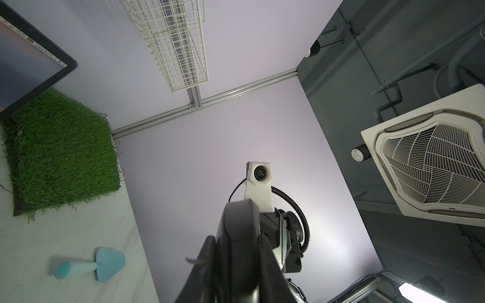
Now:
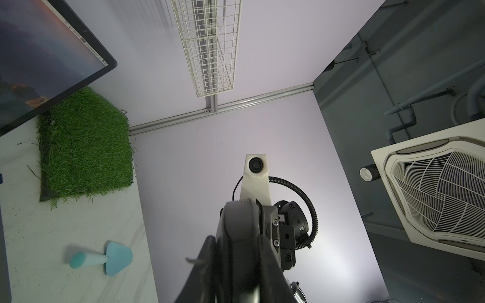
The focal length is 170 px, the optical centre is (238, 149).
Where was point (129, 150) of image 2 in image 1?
[113, 154]
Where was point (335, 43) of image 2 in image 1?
[314, 25]
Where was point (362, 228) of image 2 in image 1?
[354, 207]
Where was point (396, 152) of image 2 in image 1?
[385, 130]
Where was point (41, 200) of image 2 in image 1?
[15, 214]
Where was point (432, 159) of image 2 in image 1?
[418, 134]
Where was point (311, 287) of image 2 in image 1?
[308, 269]
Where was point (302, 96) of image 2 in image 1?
[288, 82]
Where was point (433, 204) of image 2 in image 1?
[421, 177]
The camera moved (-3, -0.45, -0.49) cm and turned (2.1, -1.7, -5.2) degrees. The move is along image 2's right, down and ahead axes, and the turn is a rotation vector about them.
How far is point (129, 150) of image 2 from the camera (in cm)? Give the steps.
Same point in image 1: (113, 154)
Lens distortion: small
Corrected for the turn = (113, 154) rotated by (-2.1, 1.7, 5.2) degrees = (120, 149)
Disparity in x = 120 - 129 = -9 px, too small to triangulate
Depth ≈ 62.9 cm
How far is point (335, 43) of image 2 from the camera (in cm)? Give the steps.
Same point in image 1: (314, 25)
Lens distortion: small, but non-square pixels can throw off triangulation
Depth ≈ 65.7 cm
